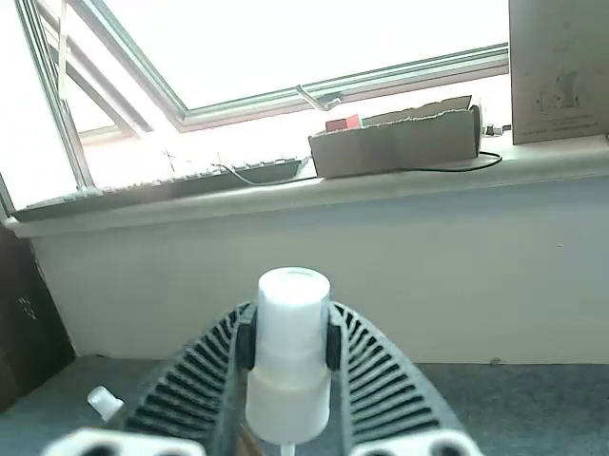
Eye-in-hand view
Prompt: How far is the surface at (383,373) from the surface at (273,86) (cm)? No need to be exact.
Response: 78 centimetres

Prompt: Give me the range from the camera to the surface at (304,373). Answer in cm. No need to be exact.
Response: 12 centimetres

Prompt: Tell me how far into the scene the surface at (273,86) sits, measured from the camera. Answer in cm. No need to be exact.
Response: 81 centimetres

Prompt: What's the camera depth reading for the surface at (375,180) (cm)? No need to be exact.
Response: 46 centimetres

